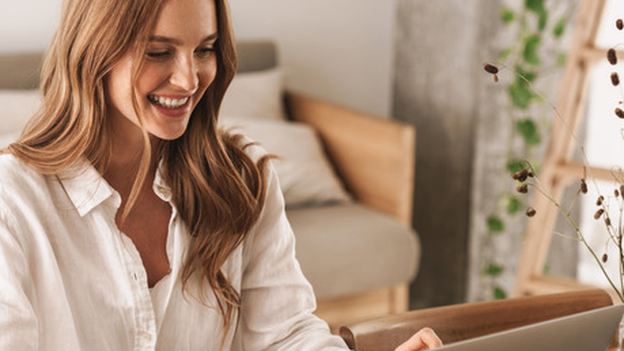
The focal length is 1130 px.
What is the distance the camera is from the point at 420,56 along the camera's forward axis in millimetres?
4130

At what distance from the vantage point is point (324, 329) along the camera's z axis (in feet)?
5.12

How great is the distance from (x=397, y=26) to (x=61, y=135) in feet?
9.57

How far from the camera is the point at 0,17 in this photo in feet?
12.0

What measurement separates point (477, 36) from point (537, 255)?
87cm

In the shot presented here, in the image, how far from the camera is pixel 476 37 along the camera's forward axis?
12.4 feet

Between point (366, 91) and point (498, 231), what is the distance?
2.91 feet

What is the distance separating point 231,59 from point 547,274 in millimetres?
2385

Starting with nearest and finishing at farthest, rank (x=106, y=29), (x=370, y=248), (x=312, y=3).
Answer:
1. (x=106, y=29)
2. (x=370, y=248)
3. (x=312, y=3)

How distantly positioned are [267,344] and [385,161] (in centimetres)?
205

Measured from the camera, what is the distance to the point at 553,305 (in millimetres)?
1696

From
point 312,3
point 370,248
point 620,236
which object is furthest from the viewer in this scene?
point 312,3

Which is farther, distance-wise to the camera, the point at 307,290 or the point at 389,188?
the point at 389,188

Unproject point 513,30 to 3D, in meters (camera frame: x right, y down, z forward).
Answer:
(0.65, -0.47, 3.71)

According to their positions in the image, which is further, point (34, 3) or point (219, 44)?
point (34, 3)

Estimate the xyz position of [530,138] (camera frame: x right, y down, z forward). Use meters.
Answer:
(0.70, -0.12, 3.65)

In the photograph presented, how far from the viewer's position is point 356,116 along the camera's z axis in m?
3.68

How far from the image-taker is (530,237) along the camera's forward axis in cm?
323

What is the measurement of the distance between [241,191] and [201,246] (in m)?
0.10

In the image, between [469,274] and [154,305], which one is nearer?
[154,305]

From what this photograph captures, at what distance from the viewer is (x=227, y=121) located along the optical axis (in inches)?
140

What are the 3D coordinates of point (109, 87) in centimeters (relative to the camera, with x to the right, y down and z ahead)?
(-27, -12, 148)

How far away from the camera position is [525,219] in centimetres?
373
